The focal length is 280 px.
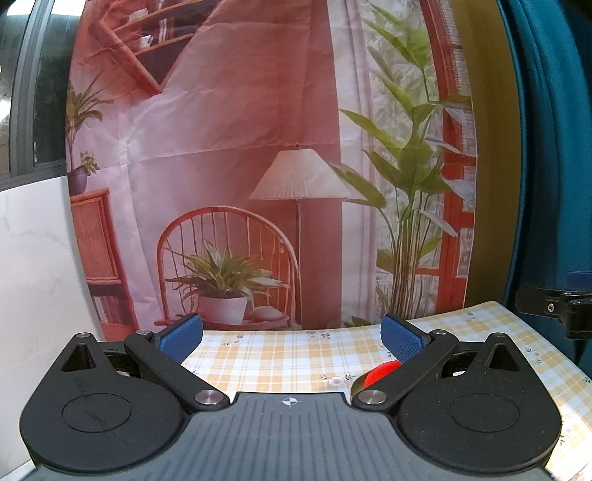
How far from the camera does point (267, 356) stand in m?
0.597

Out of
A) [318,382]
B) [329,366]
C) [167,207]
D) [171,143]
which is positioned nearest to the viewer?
[318,382]

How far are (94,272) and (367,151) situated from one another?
92.1 centimetres

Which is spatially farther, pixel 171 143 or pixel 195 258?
pixel 195 258

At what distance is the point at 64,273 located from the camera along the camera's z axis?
796mm

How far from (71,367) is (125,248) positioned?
79.7 centimetres

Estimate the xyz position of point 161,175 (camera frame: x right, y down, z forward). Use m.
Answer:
(-0.350, -0.201, 0.675)

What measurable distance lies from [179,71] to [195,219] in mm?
419

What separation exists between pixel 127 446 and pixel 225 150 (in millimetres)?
691

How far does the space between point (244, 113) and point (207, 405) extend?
686 millimetres

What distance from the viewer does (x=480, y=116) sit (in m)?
0.593

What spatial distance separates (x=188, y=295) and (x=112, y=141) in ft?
1.699

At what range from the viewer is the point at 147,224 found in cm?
71.6

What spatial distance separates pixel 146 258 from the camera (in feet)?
2.453

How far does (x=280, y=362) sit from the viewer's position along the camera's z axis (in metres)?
0.573

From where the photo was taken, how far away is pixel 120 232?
0.724 meters

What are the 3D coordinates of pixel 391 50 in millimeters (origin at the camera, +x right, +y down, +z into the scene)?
(265, -522, 550)

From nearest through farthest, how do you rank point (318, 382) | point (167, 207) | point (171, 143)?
point (318, 382) < point (171, 143) < point (167, 207)

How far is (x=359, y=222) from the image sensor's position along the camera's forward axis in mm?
690

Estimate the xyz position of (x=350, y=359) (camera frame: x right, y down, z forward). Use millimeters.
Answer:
(131, 238, 562)

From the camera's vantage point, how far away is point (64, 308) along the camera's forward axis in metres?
0.786

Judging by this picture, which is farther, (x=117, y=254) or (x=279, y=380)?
(x=117, y=254)

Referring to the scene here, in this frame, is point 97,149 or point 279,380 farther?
point 97,149
